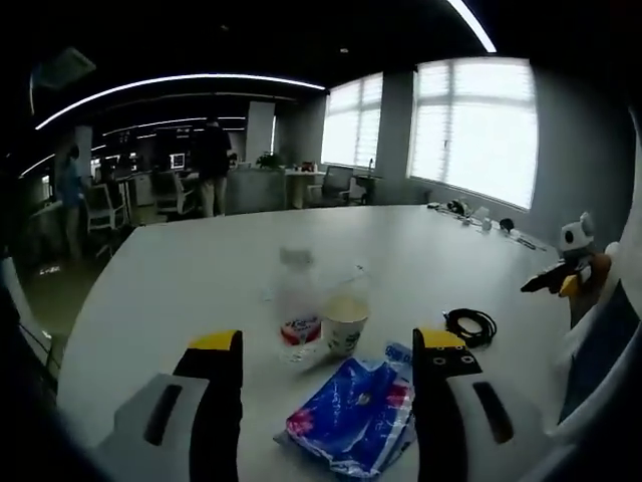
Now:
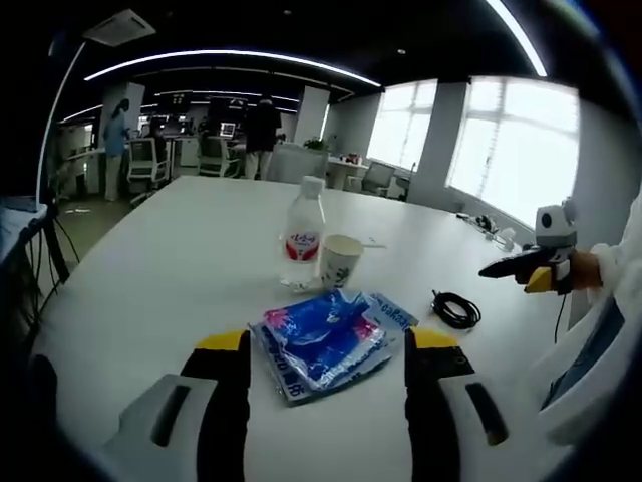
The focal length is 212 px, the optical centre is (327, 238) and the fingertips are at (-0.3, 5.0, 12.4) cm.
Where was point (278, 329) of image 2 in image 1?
[311, 437]
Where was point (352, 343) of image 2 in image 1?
[390, 420]
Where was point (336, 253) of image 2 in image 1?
[342, 322]
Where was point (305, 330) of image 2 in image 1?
[341, 427]
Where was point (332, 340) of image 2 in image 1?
[371, 426]
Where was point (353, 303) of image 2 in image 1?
[379, 372]
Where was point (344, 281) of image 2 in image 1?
[355, 343]
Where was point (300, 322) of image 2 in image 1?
[330, 417]
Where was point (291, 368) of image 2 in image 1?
[342, 473]
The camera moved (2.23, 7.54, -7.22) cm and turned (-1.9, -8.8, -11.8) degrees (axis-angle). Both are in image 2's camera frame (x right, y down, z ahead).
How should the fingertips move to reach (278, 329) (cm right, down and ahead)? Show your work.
Match in image 1: (311, 437)
Lens distortion: too large to triangulate
Depth ≈ 21.1 cm
Right of the camera ≈ -5.3 cm
Down from the camera ≈ 9.9 cm
From the fingertips = (right, down, depth) − fingertips = (-5.3, 9.9, 21.1) − (-0.3, 5.0, 12.4) = (-5.0, 4.9, 8.7) cm
If I closed now, would that point be between the fingertips? no
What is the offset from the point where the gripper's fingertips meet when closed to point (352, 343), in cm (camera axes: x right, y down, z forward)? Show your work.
Match in image 1: (390, 420)
Lens distortion: too large to triangulate
Depth ≈ 23.1 cm
Right of the camera ≈ 3.0 cm
Down from the camera ≈ 12.6 cm
From the fingertips = (right, down, depth) − fingertips = (3.0, 12.6, 23.1) − (-0.3, 5.0, 12.4) = (3.3, 7.6, 10.7) cm
If I closed now, would that point be between the fingertips? no
